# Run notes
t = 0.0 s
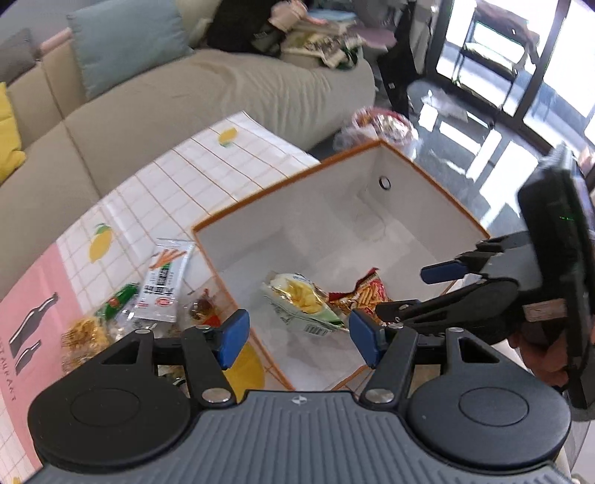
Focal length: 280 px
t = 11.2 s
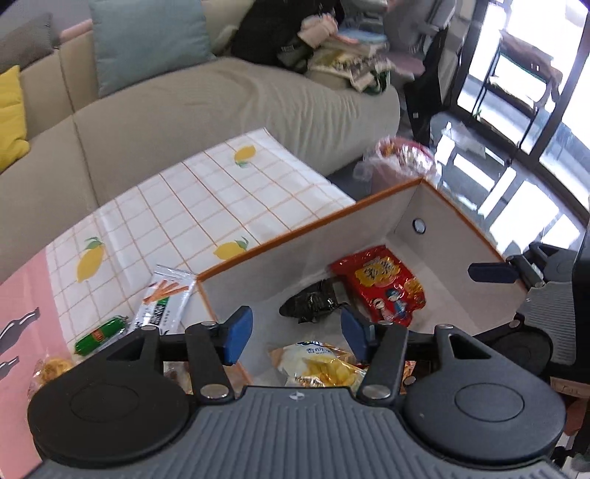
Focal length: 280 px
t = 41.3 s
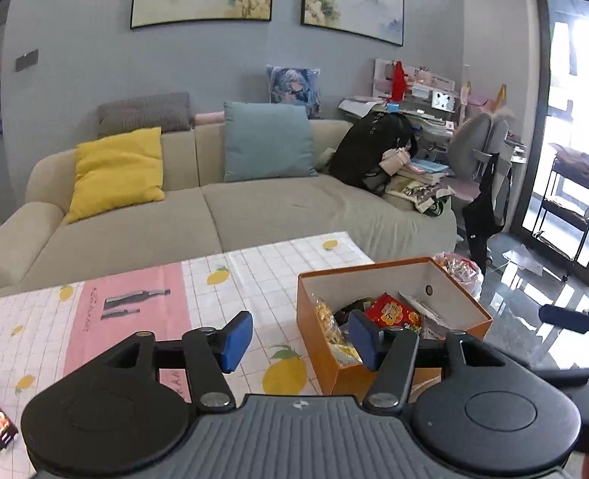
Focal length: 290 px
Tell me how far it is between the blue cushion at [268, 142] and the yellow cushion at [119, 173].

Close to 69.2 centimeters.

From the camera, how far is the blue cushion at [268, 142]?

Looks like 129.1 centimeters.

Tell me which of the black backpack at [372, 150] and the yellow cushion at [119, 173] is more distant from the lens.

The black backpack sits farther back.

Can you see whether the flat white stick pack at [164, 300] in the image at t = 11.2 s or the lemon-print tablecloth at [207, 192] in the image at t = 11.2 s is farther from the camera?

Probably the lemon-print tablecloth.

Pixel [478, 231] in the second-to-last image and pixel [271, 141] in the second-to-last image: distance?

My estimate is 42.6 centimeters.

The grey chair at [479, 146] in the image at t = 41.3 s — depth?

It's 115.1 centimeters away.

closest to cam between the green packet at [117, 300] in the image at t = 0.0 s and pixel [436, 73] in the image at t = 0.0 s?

It looks like the green packet at [117, 300] in the image at t = 0.0 s is nearer.

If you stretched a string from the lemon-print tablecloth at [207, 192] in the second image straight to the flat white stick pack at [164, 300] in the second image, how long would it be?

~20.1 centimeters

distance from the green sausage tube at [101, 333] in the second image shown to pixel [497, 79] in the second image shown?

Straight line: 208.7 centimeters.

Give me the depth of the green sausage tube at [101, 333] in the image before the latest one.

Roughly 25.7 centimeters.

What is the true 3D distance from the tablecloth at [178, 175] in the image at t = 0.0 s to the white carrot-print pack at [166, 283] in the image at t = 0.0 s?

Best guess: 23.3 centimeters.

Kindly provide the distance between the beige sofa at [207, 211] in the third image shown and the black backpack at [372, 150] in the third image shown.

Somewhere around 75.6 centimeters.

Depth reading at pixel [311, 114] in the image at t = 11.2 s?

The depth is 67.7 centimeters.

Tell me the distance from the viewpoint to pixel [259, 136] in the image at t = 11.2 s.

It's 53.6 centimeters away.

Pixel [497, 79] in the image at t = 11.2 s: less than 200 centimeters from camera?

yes

